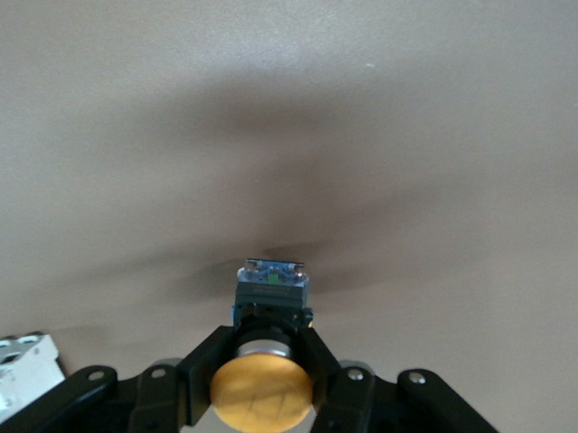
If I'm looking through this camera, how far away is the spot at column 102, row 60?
6.3 inches
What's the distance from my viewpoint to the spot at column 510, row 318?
8.7 inches
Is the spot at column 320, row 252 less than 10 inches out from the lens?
Yes
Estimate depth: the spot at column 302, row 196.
7.4 inches
